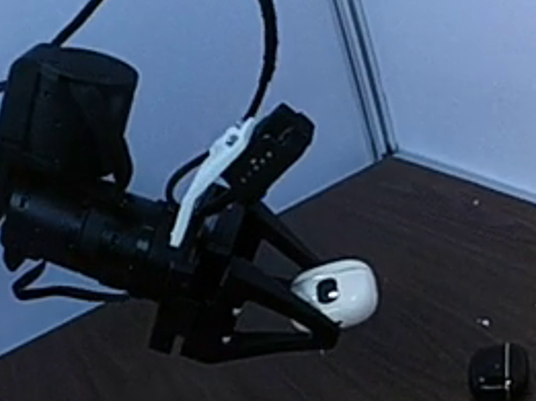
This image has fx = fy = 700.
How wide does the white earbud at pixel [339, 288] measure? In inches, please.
1.7
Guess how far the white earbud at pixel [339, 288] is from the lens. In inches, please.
15.7
